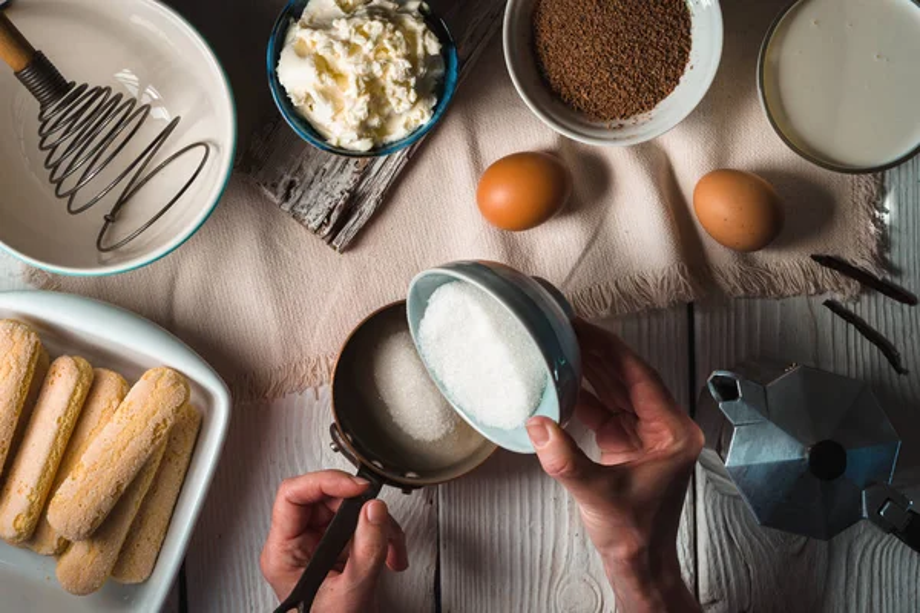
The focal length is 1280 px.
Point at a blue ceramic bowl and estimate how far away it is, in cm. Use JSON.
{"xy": [537, 322], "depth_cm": 65.9}
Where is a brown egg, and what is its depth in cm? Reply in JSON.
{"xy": [523, 190], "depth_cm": 76.2}
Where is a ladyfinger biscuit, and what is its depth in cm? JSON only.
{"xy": [78, 443], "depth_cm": 77.7}
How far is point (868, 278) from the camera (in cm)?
80.0
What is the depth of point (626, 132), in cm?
76.2
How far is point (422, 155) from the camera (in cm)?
80.5
